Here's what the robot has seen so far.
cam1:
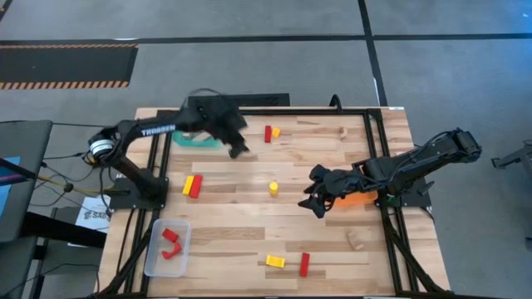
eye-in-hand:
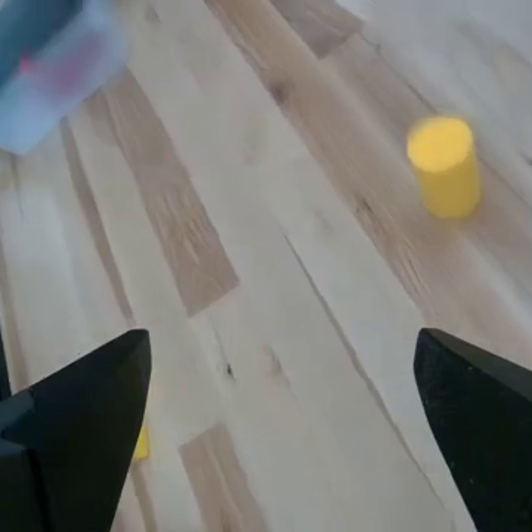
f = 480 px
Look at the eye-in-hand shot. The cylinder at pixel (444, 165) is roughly 3.1cm across.
